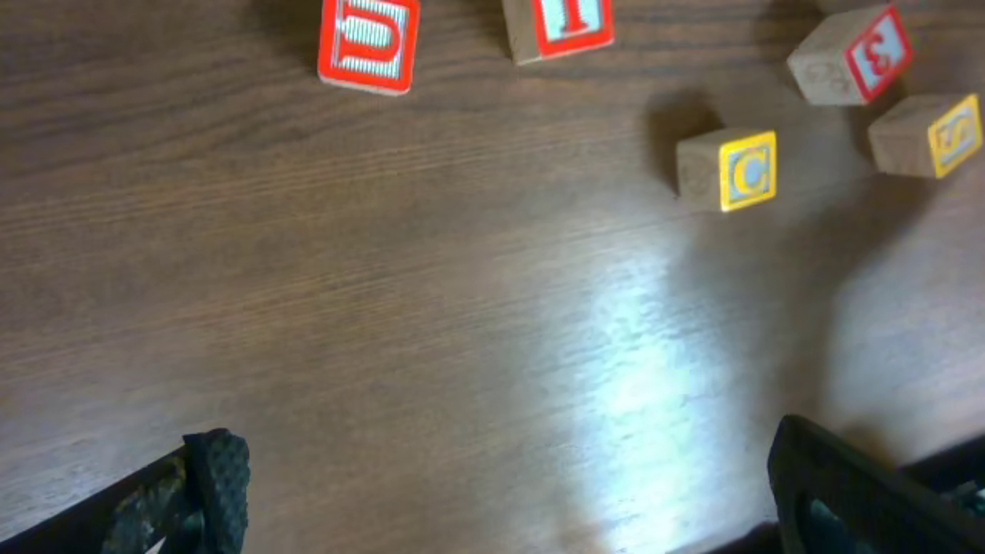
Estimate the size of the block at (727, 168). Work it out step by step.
Physical span ≈ 3.7 cm
Edges: (727, 130), (727, 211)
Span in pixels = 211 − 130 = 81 px
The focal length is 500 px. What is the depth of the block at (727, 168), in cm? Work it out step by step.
Depth = focal length × physical span / span in pixels = 500 × 3.7 / 81 = 22.8 cm
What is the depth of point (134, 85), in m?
0.172
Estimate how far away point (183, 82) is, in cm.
17.6
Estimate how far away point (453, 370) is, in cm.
24.3
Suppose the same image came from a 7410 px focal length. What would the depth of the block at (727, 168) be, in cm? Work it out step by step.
Depth = focal length × physical span / span in pixels = 7410 × 3.7 / 81 = 338.5 cm
